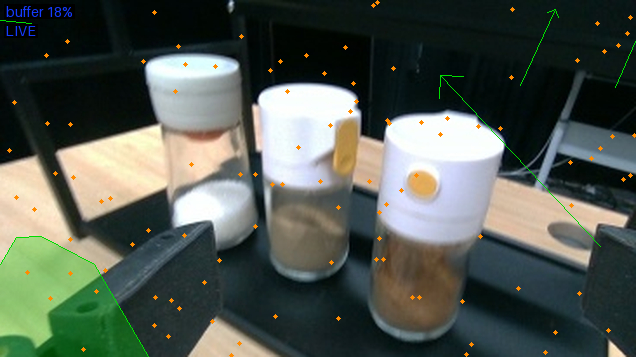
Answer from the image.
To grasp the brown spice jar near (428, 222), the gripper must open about 5.4 cm.
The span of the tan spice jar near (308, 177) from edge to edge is 5.4 cm.
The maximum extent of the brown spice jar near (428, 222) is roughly 13.7 cm.
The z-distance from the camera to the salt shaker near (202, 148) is 25.2 cm.
